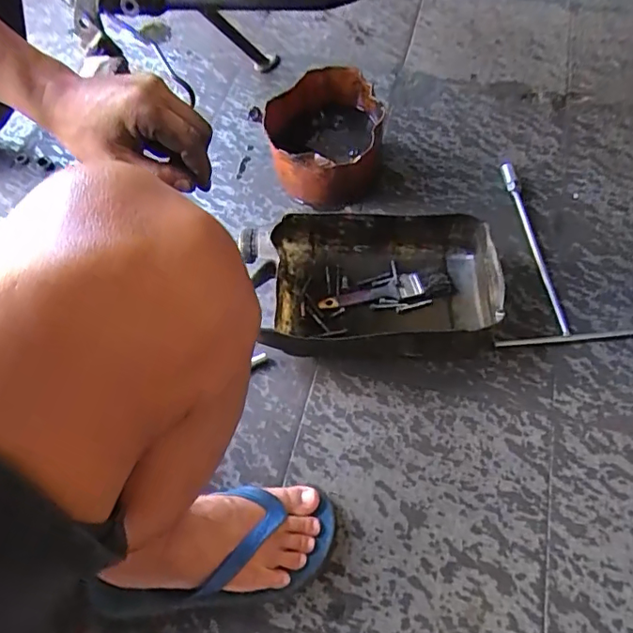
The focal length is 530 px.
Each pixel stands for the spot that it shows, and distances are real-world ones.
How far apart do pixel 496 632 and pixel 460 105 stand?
780mm

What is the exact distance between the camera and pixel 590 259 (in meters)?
0.741

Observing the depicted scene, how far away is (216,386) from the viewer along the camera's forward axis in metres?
0.261

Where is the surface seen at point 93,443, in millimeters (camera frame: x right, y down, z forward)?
(-100, 57, 237)

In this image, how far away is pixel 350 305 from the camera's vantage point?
714 mm

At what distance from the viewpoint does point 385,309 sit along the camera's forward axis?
0.713m

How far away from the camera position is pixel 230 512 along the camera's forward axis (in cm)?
53.5

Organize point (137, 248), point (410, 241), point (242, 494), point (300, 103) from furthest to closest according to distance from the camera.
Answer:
1. point (300, 103)
2. point (410, 241)
3. point (242, 494)
4. point (137, 248)

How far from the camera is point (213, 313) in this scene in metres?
0.239

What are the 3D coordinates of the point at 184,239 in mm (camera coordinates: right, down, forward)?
(-55, -32, 218)

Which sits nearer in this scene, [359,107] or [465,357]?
[465,357]

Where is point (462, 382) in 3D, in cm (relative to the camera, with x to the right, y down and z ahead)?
(18.4, 8.3, 66.1)

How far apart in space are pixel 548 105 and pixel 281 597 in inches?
34.88

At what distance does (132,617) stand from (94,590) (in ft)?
0.160

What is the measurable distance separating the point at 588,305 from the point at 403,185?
1.046 feet

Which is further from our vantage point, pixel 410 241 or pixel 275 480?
pixel 410 241

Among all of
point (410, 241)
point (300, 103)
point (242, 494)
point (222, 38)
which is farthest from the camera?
point (222, 38)

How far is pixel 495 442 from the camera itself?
626 millimetres

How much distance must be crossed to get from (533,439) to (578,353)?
0.436 feet

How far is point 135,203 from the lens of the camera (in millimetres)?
222

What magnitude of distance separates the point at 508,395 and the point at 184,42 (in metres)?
0.867

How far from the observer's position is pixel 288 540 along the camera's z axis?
1.808 feet

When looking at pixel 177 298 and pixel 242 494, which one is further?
pixel 242 494
